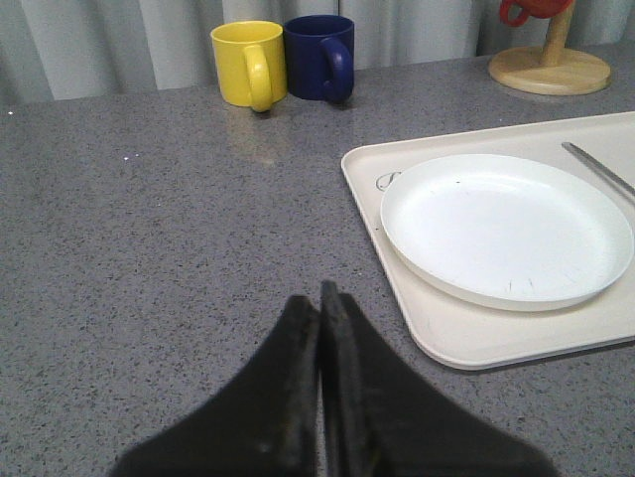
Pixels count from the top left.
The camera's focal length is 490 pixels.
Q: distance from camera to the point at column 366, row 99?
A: 62.9 cm
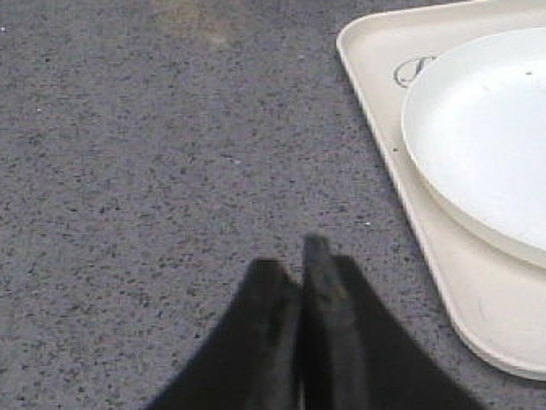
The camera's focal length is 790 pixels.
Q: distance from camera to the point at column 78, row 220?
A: 38.7 cm
